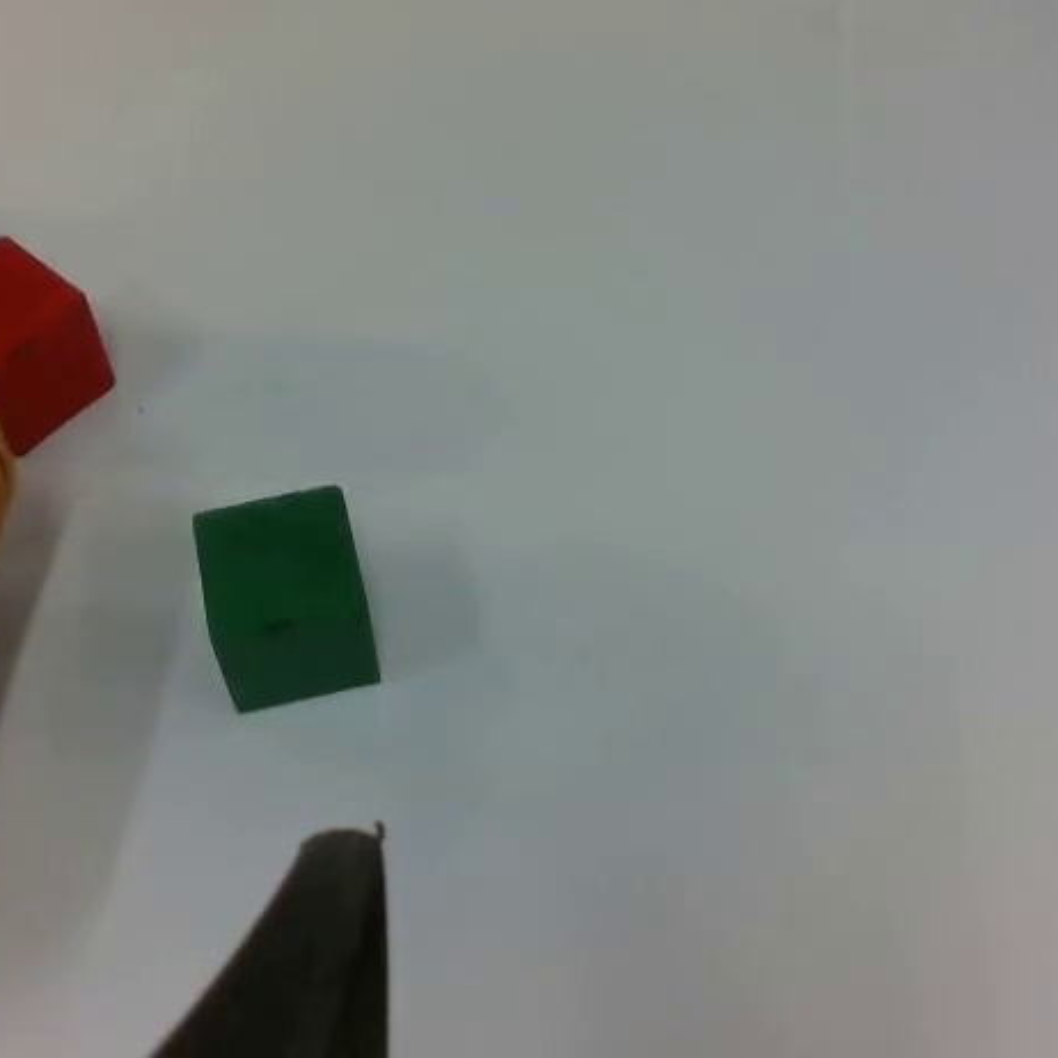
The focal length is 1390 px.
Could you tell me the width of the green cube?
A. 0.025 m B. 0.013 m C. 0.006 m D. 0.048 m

D.

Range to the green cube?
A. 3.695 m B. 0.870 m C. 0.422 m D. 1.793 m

C.

